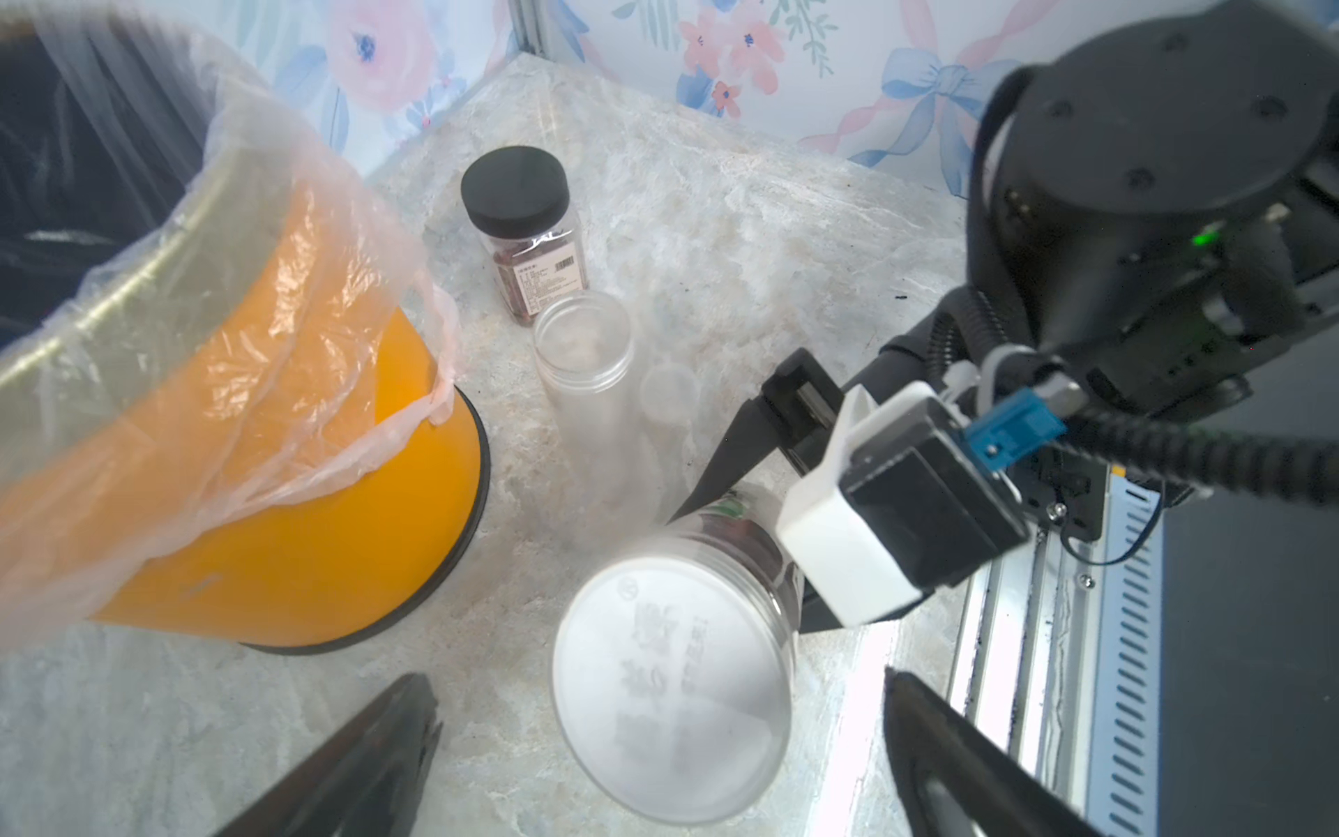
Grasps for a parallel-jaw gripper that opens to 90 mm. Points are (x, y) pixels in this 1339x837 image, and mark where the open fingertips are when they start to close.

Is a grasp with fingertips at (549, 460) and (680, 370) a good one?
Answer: No

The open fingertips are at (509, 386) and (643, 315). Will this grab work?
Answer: Yes

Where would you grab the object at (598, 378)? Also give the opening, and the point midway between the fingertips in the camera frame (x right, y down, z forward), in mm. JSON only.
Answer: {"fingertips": [[524, 381], [652, 354]], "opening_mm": 74, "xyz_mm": [-41, -32, 269]}

